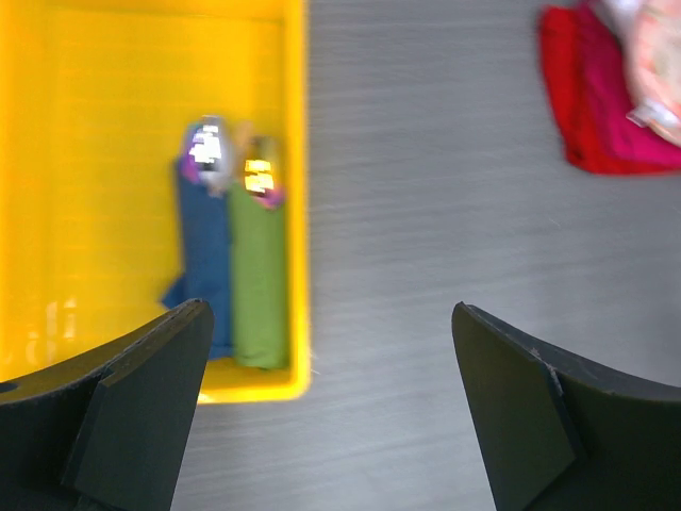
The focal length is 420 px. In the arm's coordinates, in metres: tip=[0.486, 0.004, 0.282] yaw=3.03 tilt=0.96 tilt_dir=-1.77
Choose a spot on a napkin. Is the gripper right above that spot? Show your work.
Napkin: at (204, 256)
Where the gripper would land: (303, 297)
Gap right in the picture ≈ -0.089 m
Gap up in the picture ≈ 0.038 m
Picture right, in the arm's axes = (cos(yaw), sin(yaw)) = (cos(3.03), sin(3.03)) = (-0.994, 0.111)
Picture up, in the arm's axes = (-sin(yaw), cos(yaw)) = (-0.111, -0.994)
Move = gap right × picture right + gap up × picture up = -0.089 × (-0.994, 0.111) + 0.038 × (-0.111, -0.994) = (0.084, -0.048) m
New position = tip + move = (0.486, 0.004) + (0.084, -0.048) = (0.570, -0.044) m
Length of the move = √(0.084² + (-0.048)²) = 0.097 m
Lined up (within 0.02 m)? 0.097 ≥ 0.02, so no
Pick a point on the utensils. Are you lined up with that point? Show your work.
Utensils: at (211, 144)
Where the gripper would land: (303, 297)
Gap right in the picture ≈ -0.084 m
Gap up in the picture ≈ 0.141 m
Picture right, in the arm's axes = (cos(yaw), sin(yaw)) = (cos(3.03), sin(3.03)) = (-0.994, 0.111)
Picture up, in the arm's axes = (-sin(yaw), cos(yaw)) = (-0.111, -0.994)
Move = gap right × picture right + gap up × picture up = -0.084 × (-0.994, 0.111) + 0.141 × (-0.111, -0.994) = (0.068, -0.149) m
New position = tip + move = (0.486, 0.004) + (0.068, -0.149) = (0.554, -0.145) m
Length of the move = √(0.068² + (-0.149)²) = 0.164 m
Lined up (within 0.02 m)? 0.164 ≥ 0.02, so no
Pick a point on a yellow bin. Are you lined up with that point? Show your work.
Yellow bin: at (106, 128)
Where the gripper would land: (303, 297)
Gap right in the picture ≈ -0.183 m
Gap up in the picture ≈ 0.159 m
Picture right, in the arm's axes = (cos(yaw), sin(yaw)) = (cos(3.03), sin(3.03)) = (-0.994, 0.111)
Picture up, in the arm's axes = (-sin(yaw), cos(yaw)) = (-0.111, -0.994)
Move = gap right × picture right + gap up × picture up = -0.183 × (-0.994, 0.111) + 0.159 × (-0.111, -0.994) = (0.164, -0.178) m
New position = tip + move = (0.486, 0.004) + (0.164, -0.178) = (0.650, -0.174) m
Length of the move = √(0.164² + (-0.178)²) = 0.242 m
Lined up (within 0.02 m)? 0.242 ≥ 0.02, so no
